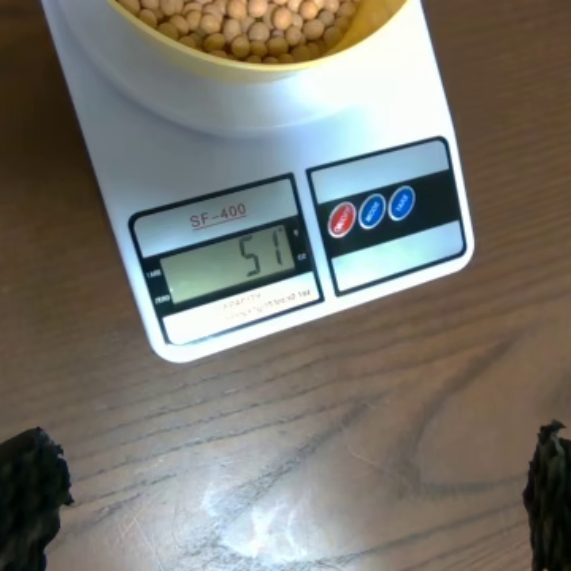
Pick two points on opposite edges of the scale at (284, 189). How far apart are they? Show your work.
Real span ≈ 15.0 cm
Opposite edges: (100, 185), (440, 80)
Span in pixels = √((440 - 100)² + (185 - 80)²) = 356 px
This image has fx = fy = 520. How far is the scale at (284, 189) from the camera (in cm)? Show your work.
Depth = focal length · real span / span in pixels = 520 · 15.0 / 356 = 21.9 cm
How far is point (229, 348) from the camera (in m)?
0.226
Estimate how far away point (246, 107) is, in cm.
18.8
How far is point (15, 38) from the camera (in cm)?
20.2
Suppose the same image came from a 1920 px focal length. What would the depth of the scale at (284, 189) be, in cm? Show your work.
Depth = focal length · real span / span in pixels = 1920 · 15.0 / 356 = 80.9 cm
